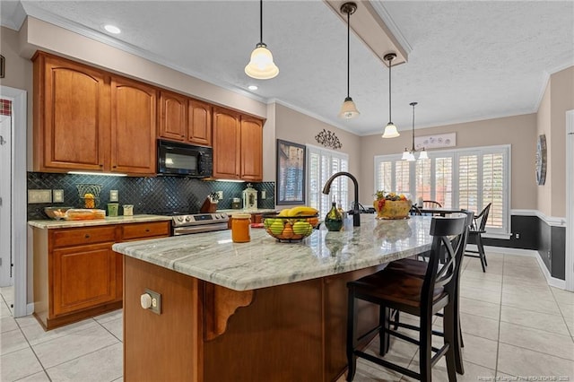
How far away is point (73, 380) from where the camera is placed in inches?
71.2

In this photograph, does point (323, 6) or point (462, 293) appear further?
point (462, 293)

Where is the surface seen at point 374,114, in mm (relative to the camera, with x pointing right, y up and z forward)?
(1685, 1478, 5578)

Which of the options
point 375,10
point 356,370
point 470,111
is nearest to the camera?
point 356,370

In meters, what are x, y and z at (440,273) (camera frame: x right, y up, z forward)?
(0.80, -0.43, 1.50)

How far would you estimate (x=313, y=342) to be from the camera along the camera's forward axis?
5.33 feet

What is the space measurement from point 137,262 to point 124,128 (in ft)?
7.72

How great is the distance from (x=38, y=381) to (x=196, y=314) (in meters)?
1.64

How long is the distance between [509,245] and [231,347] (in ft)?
19.9

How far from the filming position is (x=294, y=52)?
3164 mm

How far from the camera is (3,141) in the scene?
3512 millimetres

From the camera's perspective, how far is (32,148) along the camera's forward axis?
269 centimetres

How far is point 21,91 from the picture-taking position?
2654mm

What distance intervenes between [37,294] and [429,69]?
485 centimetres

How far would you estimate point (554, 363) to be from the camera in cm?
199

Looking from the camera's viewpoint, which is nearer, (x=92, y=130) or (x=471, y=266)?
(x=92, y=130)

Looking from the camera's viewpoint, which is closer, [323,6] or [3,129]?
[323,6]

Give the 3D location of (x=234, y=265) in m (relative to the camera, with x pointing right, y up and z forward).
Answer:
(-0.18, -0.25, 0.98)

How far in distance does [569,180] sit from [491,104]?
2.10 m

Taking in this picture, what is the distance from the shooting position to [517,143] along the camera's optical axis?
17.5ft

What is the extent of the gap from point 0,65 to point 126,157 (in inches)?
49.3

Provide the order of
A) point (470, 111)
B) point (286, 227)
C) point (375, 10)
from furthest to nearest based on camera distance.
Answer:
point (470, 111) → point (375, 10) → point (286, 227)

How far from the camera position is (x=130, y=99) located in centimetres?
319
